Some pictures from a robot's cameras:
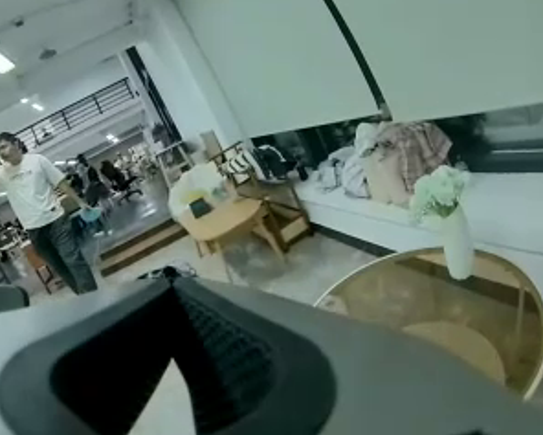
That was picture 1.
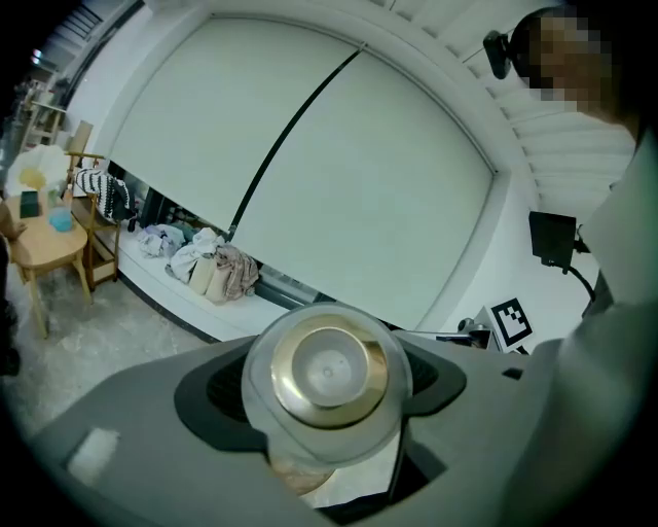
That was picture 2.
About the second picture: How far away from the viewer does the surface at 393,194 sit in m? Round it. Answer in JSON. {"answer_m": 1.0}
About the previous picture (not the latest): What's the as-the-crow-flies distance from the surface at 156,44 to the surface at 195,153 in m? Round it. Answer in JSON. {"answer_m": 1.7}
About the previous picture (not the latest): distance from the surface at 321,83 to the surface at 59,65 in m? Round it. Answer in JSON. {"answer_m": 3.4}
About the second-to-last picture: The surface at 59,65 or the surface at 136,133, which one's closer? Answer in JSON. {"answer": "surface at 59,65"}
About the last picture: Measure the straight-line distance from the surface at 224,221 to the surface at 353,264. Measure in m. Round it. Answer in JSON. {"answer_m": 0.9}
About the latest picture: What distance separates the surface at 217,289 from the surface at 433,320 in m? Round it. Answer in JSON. {"answer_m": 1.7}
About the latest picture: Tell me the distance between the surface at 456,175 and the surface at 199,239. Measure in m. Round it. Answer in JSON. {"answer_m": 2.0}
